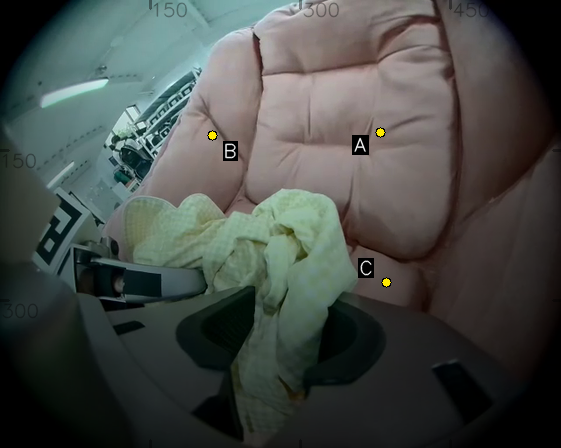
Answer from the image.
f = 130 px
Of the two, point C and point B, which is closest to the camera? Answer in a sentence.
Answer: Comparing point C with point B, the nearer to the camera is point C.
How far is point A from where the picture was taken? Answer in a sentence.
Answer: Relative to the camera, point A sits at a depth of 11.9 centimetres.
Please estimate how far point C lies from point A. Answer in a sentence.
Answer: Between point C and point A, the distance is 18.2 centimetres.
